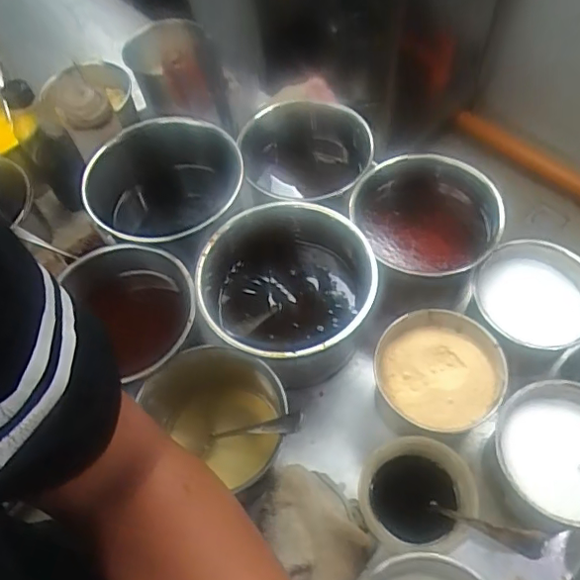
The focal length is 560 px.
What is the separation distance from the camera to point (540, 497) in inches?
18.75

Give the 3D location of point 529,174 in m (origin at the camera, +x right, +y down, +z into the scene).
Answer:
(0.737, -0.356, 1.727)

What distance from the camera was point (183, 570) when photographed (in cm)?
30.2

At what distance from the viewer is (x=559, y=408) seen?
20.02 inches

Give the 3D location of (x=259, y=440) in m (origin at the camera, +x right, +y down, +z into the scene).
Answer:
(-0.032, 0.158, 0.588)

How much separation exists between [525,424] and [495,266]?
182 millimetres

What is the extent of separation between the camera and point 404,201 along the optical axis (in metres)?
0.652

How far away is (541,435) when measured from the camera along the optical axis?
1.639 feet

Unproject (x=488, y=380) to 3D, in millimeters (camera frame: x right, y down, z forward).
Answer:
(187, 85, 528)

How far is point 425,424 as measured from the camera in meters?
0.520

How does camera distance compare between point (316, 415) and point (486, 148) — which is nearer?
point (316, 415)

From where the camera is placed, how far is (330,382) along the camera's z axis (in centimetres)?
62.4

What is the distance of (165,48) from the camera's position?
2.541ft

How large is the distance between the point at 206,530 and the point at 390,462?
251mm

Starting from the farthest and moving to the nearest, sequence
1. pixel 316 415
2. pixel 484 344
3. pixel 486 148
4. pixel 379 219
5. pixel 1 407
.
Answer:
pixel 486 148 > pixel 379 219 > pixel 316 415 > pixel 484 344 > pixel 1 407

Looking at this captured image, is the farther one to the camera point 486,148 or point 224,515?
point 486,148

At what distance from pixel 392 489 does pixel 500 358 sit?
15.9 centimetres

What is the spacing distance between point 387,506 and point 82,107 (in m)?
0.558

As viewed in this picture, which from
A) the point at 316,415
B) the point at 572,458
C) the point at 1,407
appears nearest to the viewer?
the point at 1,407

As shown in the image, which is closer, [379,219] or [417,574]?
[417,574]

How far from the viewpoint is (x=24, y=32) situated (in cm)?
100.9

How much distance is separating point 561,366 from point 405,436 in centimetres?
21.9

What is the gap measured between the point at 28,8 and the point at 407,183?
2.686 ft
